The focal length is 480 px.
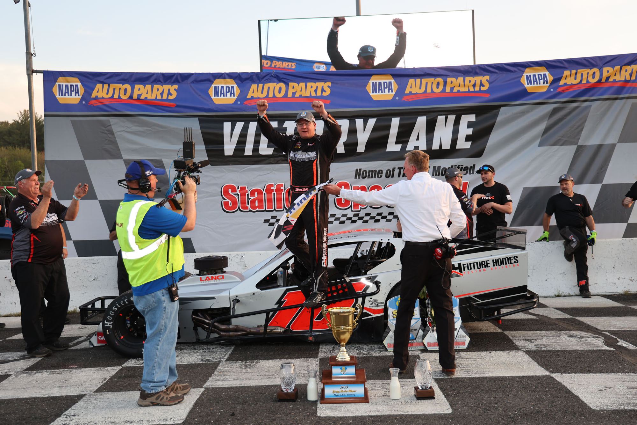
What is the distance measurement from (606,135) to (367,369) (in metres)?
6.38

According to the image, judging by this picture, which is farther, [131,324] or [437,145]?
[437,145]

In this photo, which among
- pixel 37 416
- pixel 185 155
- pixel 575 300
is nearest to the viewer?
pixel 37 416

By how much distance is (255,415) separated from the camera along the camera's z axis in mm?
3424

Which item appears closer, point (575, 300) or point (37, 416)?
point (37, 416)

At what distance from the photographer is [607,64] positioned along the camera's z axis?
26.4ft

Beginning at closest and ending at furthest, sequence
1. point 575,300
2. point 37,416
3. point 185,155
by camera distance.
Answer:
point 37,416
point 185,155
point 575,300

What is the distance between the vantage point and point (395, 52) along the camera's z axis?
1608 centimetres

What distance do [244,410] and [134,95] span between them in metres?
6.06

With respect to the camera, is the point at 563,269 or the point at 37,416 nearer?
the point at 37,416

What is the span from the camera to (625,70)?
8.07 meters

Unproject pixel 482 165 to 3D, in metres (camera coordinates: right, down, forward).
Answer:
(2.72, -0.77, 8.00)

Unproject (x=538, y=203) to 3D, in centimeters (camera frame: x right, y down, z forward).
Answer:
(374, -15, 818)

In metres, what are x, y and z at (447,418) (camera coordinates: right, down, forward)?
(0.87, 1.39, 3.25)

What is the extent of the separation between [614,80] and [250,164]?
6291 millimetres

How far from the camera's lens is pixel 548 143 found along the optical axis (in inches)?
320

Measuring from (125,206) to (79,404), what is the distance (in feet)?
5.32

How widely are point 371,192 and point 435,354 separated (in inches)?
70.5

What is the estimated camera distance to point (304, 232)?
543 cm

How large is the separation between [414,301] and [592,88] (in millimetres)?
6174

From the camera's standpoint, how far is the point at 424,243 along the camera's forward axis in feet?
13.3

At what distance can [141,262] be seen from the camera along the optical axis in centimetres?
355

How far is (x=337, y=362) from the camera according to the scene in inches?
144
